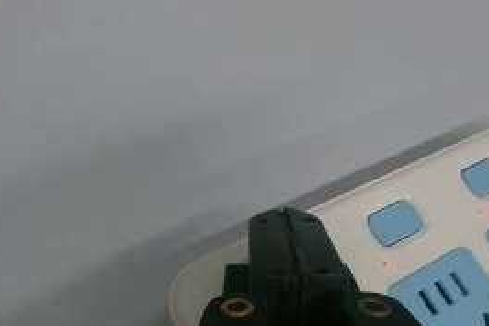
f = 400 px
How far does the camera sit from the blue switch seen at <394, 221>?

12.5 cm

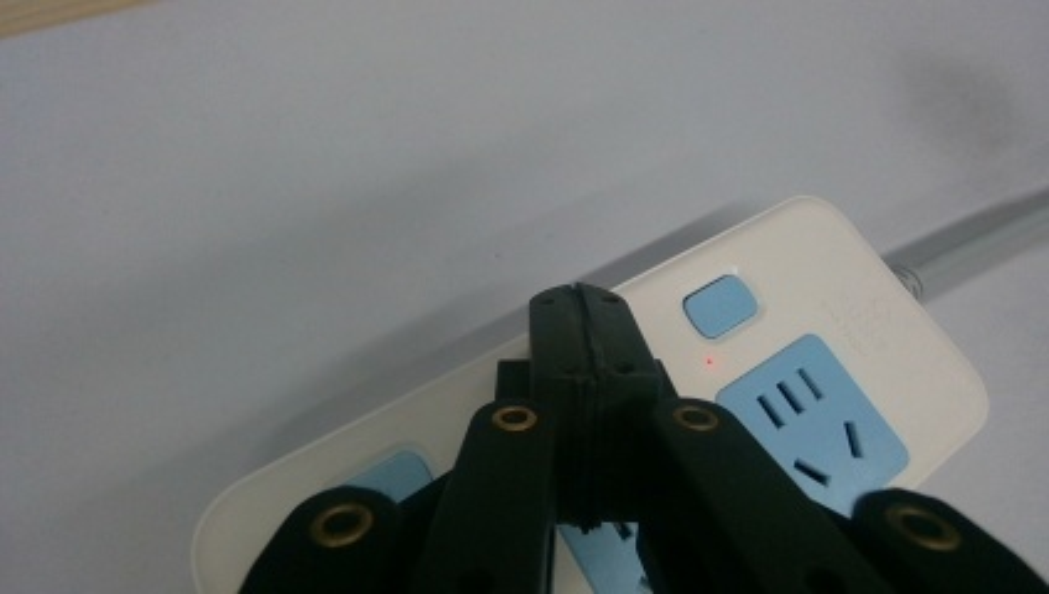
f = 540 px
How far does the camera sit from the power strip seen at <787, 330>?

12.4 cm

